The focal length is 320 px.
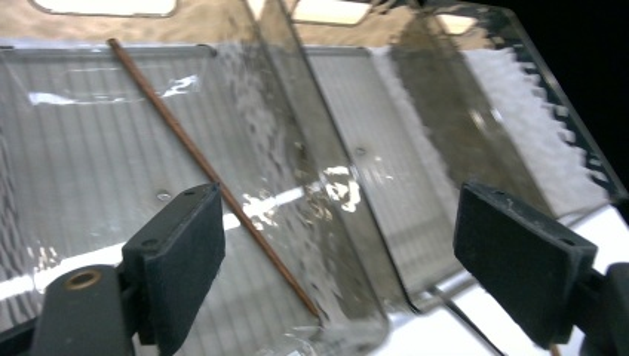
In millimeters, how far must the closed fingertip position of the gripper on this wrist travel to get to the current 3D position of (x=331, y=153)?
95

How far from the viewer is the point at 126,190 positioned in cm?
21.0

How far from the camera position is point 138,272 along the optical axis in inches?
2.47

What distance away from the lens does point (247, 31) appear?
230 mm

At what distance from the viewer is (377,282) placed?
0.195 m

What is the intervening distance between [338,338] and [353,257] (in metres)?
0.053

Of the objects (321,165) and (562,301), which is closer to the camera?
(562,301)

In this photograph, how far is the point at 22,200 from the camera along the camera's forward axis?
0.601 ft

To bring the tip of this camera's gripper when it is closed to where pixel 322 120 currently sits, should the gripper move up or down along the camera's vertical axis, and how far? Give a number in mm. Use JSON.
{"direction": "up", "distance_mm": 45}

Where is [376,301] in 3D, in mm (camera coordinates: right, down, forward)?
(33, 66, 171)

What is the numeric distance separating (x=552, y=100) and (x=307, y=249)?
35.9cm

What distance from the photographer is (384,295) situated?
0.632 ft

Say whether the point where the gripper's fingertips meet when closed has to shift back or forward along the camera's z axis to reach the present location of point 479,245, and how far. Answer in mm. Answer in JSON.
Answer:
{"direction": "back", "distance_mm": 28}

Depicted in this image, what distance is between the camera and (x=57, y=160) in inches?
7.83

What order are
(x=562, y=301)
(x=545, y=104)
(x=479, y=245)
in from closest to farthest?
(x=562, y=301) < (x=479, y=245) < (x=545, y=104)

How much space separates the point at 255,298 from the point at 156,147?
127 millimetres

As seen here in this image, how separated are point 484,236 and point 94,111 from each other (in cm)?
24.7

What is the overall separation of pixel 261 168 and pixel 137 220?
3.68 inches

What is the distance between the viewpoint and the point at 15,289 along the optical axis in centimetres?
16.1

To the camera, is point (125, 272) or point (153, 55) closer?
point (125, 272)

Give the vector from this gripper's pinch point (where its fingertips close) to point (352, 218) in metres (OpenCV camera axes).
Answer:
(0.012, 0.016, 0.071)

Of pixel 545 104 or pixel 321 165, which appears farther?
pixel 545 104

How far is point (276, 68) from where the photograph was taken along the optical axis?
0.679 feet

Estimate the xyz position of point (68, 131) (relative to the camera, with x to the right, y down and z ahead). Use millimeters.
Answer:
(-161, -31, 209)

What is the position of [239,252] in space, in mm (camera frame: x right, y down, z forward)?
(-52, 52, 224)

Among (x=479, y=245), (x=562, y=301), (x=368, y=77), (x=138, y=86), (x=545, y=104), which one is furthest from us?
(x=545, y=104)

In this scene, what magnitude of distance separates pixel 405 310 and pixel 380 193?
13.4 centimetres
